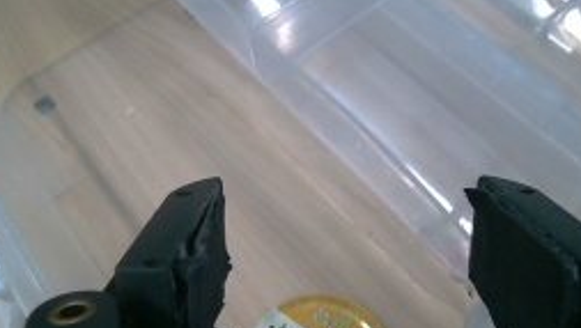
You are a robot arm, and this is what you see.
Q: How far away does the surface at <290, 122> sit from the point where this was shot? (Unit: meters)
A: Roughly 0.310 m.
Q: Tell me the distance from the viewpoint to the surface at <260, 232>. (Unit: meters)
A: Roughly 0.277 m.
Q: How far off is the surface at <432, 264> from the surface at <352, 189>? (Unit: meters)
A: Roughly 0.061 m.
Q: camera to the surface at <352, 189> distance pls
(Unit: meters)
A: Roughly 0.285 m.
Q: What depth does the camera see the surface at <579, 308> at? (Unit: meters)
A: Roughly 0.066 m.
